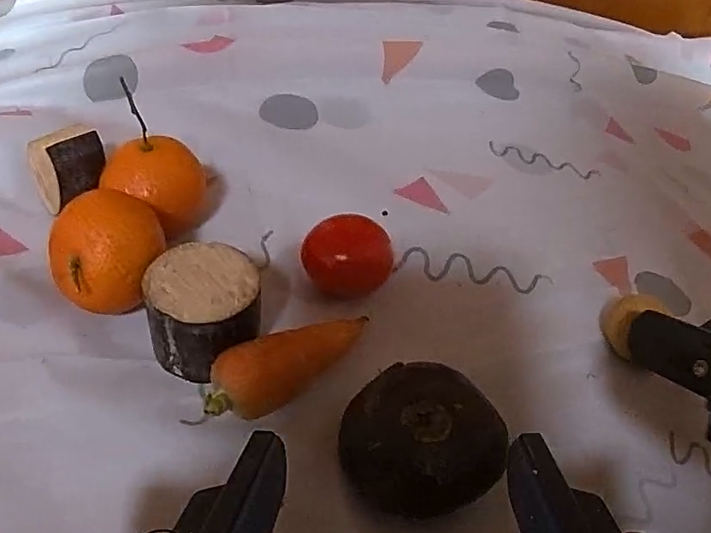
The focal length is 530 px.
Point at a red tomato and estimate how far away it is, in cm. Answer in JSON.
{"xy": [348, 253], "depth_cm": 17.0}
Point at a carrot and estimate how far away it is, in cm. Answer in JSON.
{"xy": [263, 373], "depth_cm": 13.3}
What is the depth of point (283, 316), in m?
0.170
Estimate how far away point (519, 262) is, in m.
0.213
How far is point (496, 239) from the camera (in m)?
0.220
